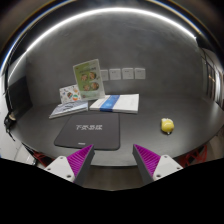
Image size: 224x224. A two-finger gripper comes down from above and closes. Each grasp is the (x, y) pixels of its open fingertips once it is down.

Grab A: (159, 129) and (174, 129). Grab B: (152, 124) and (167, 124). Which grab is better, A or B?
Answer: A

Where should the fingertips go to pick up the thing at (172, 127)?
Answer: [[158, 125], [175, 127]]

